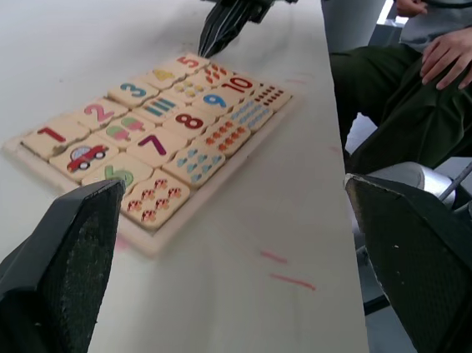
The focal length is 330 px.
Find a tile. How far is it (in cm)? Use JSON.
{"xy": [48, 141], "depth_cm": 21.2}
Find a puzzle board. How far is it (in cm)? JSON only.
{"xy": [173, 130], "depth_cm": 23.6}
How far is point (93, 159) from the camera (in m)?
0.20
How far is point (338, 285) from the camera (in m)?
0.17
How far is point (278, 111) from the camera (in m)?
0.28
